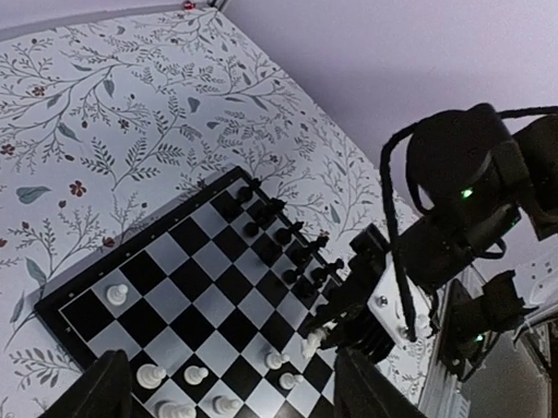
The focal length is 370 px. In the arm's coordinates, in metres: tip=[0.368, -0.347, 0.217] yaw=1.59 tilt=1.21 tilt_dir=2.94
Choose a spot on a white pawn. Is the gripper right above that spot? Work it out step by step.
White pawn: at (151, 374)
Spot straight below the gripper: (91, 406)
Gap right in the image ≈ 0.033 m
Gap up in the image ≈ 0.027 m
Image right, in the arm's axes = (cos(yaw), sin(yaw)) = (cos(1.59), sin(1.59)) = (-0.019, 1.000)
Image up, in the arm's axes = (-sin(yaw), cos(yaw)) = (-1.000, -0.019)
Move = gap right * image right + gap up * image up = 0.033 * (-0.019, 1.000) + 0.027 * (-1.000, -0.019) = (-0.028, 0.032) m
Goal = tip + move = (0.368, -0.347) + (-0.028, 0.032) = (0.340, -0.315) m
Length of the move = sqrt((-0.028)^2 + 0.032^2) = 0.043 m
Lined up (within 0.02 m)? 0.043 >= 0.02, so no
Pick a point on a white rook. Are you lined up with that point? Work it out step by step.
White rook: at (173, 415)
Spot straight below the gripper: (91, 406)
Gap right in the image ≈ 0.054 m
Gap up in the image ≈ 0.000 m
Image right, in the arm's axes = (cos(yaw), sin(yaw)) = (cos(1.59), sin(1.59)) = (-0.019, 1.000)
Image up, in the arm's axes = (-sin(yaw), cos(yaw)) = (-1.000, -0.019)
Move = gap right * image right + gap up * image up = 0.054 * (-0.019, 1.000) + 0.000 * (-1.000, -0.019) = (-0.001, 0.054) m
Goal = tip + move = (0.368, -0.347) + (-0.001, 0.054) = (0.367, -0.293) m
Length of the move = sqrt((-0.001)^2 + 0.054^2) = 0.054 m
Lined up (within 0.02 m)? 0.054 >= 0.02, so no
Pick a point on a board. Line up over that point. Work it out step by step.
Board: at (209, 306)
Spot straight below the gripper: (91, 406)
Gap right in the image ≈ 0.088 m
Gap up in the image ≈ 0.101 m
Image right, in the arm's axes = (cos(yaw), sin(yaw)) = (cos(1.59), sin(1.59)) = (-0.019, 1.000)
Image up, in the arm's axes = (-sin(yaw), cos(yaw)) = (-1.000, -0.019)
Move = gap right * image right + gap up * image up = 0.088 * (-0.019, 1.000) + 0.101 * (-1.000, -0.019) = (-0.103, 0.086) m
Goal = tip + move = (0.368, -0.347) + (-0.103, 0.086) = (0.265, -0.261) m
Length of the move = sqrt((-0.103)^2 + 0.086^2) = 0.134 m
Lined up already (within 0.02 m)? 0.134 >= 0.02, so no
